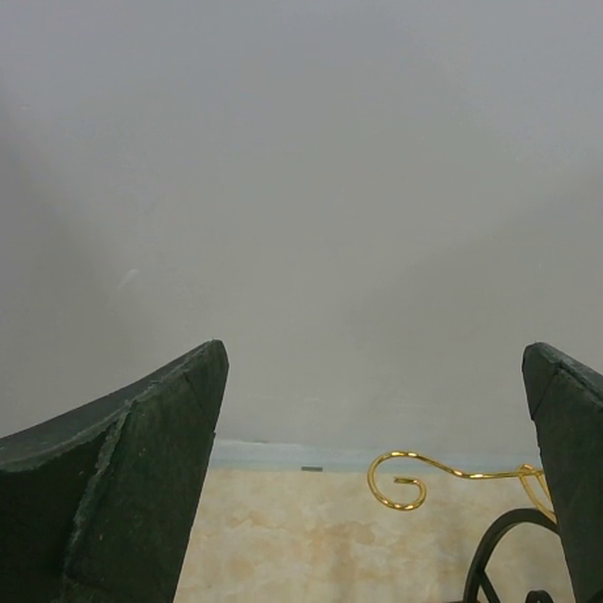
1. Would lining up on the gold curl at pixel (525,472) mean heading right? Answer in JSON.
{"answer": true}
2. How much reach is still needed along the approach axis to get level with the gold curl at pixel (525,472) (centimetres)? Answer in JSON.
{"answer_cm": 6.6}
